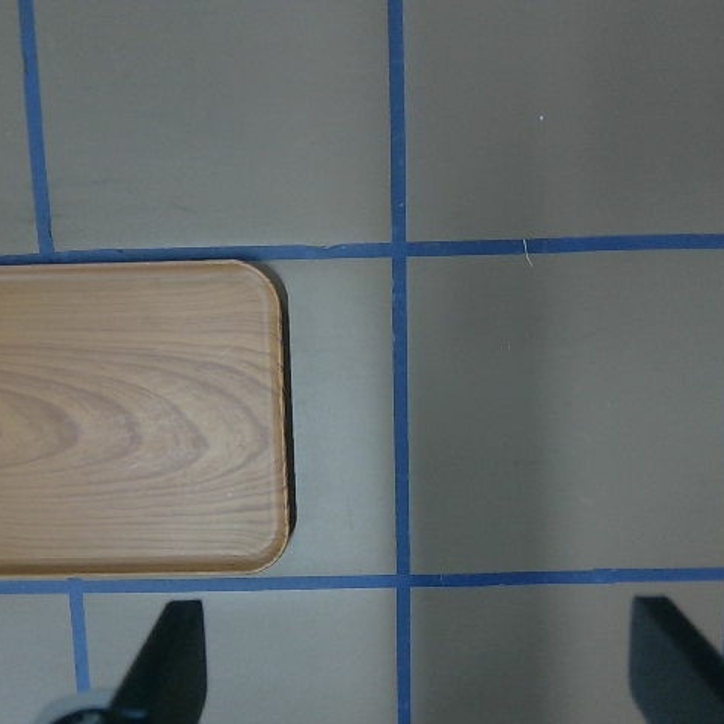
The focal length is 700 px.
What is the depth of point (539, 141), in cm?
46.8
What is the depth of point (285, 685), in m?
0.53
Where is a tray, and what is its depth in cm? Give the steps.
Location: (77, 418)
Endpoints: (76, 265), (81, 573)
Apparent size = sqrt((81 - 76)^2 + (573 - 265)^2) = 308 px
Real size ≈ 22.5 cm
Distance = focal length * real size / apparent size = 700 * 22.5 / 308 = 51.1 cm
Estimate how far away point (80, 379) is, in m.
0.49
